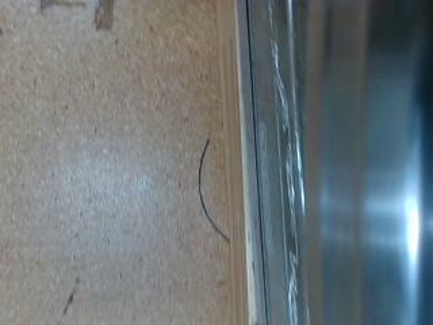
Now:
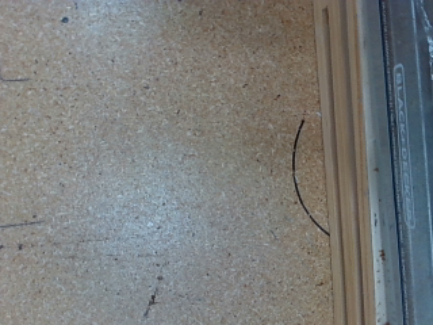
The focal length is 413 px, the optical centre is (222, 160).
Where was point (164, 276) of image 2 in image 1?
[81, 279]
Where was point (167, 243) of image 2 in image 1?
[84, 249]
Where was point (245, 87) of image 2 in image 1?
[157, 110]
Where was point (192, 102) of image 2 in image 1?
[109, 122]
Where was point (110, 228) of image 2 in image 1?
[32, 235]
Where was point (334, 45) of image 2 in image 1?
[229, 80]
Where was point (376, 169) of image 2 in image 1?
[249, 197]
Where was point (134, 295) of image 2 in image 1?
[54, 295]
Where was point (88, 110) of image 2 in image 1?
[12, 128]
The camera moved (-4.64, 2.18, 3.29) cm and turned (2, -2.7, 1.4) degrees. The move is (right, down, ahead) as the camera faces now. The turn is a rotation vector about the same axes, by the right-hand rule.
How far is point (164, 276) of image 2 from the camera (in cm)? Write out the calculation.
In image 1: (81, 279)
Lens distortion: small
With the camera's turn undone = (81, 279) rotated by (-2, 2.7, -1.4) degrees = (104, 296)
Parallax in x = 104 − 164 = -60 px
Pixels from centre = 104 − 222 = -118 px
Depth = (focal length × move right − pixels from centre × move ahead) ÷ parallax = (413 × (-4.64) − (-118) × 3.29) ÷ (-60) = (-1916.32 − (-388.22)) ÷ (-60) = -1528.1 ÷ (-60) = 25.5 cm
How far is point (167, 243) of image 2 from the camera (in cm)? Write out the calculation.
In image 1: (84, 249)
Lens distortion: small
With the camera's turn undone = (84, 249) rotated by (-2, 2.7, -1.4) degrees = (107, 266)
Parallax in x = 107 − 167 = -60 px
Pixels from centre = 107 − 222 = -115 px
Depth = (focal length × move right − pixels from centre × move ahead) ÷ parallax = (413 × (-4.64) − (-115) × 3.29) ÷ (-60) = (-1916.32 − (-378.35)) ÷ (-60) = -1537.97 ÷ (-60) = 25.6 cm
